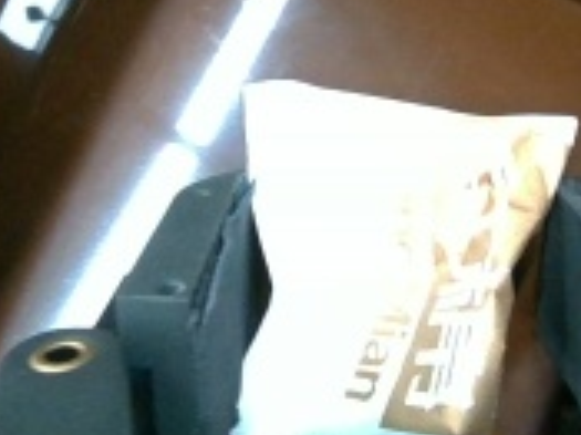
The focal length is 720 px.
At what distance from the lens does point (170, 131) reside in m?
0.115

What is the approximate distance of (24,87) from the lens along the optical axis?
4.50 inches

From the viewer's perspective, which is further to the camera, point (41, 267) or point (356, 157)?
point (41, 267)

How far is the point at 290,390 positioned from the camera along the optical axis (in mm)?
79

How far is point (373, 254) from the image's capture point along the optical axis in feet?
0.267

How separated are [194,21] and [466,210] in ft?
0.190

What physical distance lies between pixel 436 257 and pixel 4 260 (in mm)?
71

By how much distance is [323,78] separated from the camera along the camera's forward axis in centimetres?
11.4

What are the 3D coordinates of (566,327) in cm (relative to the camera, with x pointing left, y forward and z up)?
(-3.4, 8.6, -1.3)

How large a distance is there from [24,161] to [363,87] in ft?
0.181

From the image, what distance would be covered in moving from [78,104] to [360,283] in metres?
0.060

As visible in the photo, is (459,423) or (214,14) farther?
(214,14)

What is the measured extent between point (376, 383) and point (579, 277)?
0.087ft

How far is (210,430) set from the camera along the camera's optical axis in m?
0.071

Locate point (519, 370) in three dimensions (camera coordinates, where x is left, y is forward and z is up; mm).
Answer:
(-35, 110, -23)

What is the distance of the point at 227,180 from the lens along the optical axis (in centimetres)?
8.9

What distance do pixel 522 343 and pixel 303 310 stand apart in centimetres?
4.5

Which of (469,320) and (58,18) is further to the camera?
(58,18)

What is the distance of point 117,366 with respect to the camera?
64 mm

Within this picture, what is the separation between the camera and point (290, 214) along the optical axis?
0.275ft

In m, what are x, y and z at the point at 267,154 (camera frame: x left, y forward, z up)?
(0.003, 0.086, 0.008)
